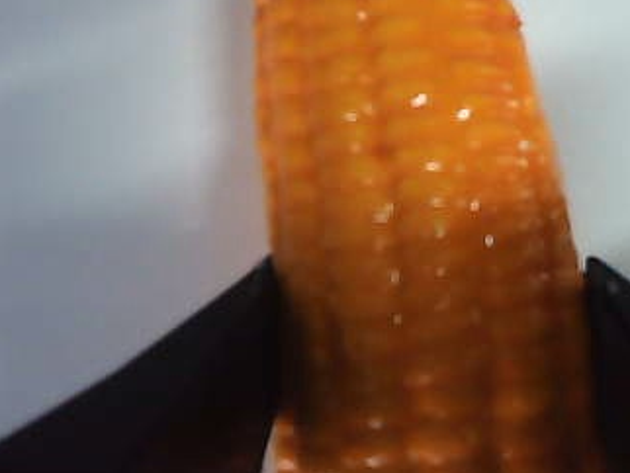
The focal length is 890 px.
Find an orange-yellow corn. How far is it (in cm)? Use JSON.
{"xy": [439, 440], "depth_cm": 10.7}
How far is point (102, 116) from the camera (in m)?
0.156
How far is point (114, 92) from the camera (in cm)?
15.7
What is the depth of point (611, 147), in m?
0.173
